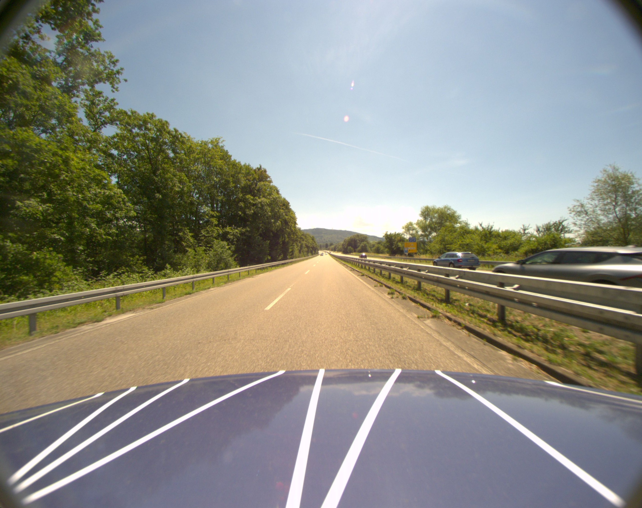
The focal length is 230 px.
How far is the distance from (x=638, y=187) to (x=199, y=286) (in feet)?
94.8

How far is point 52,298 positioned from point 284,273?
14515mm

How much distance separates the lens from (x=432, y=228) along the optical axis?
163ft

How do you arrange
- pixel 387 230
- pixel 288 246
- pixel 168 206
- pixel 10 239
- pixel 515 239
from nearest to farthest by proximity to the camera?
pixel 10 239 → pixel 168 206 → pixel 515 239 → pixel 288 246 → pixel 387 230

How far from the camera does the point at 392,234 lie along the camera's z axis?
221 ft

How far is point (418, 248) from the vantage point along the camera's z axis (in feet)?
173

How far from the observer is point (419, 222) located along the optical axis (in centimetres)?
5537

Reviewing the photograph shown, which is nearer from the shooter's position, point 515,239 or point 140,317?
point 140,317

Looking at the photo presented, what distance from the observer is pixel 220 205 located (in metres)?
32.0

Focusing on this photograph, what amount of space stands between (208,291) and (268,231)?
77.2 ft

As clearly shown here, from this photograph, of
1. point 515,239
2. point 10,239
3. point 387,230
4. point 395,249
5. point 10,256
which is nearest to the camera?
point 10,239

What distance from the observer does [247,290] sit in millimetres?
11267

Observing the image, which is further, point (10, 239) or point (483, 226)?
point (483, 226)

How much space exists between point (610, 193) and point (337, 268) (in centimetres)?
2053

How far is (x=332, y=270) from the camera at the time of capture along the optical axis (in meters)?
22.3

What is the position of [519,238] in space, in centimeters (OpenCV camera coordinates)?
(1959, -183, 2237)

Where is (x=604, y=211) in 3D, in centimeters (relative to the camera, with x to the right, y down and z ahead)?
(1870, -300, 1495)

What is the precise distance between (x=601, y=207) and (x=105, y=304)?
95.7ft

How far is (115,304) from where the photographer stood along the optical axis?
317 inches

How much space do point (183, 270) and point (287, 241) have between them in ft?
94.4

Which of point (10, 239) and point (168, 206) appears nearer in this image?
point (10, 239)

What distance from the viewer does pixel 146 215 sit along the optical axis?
879 inches

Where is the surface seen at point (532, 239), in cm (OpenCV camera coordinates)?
(2039, -167, 2190)
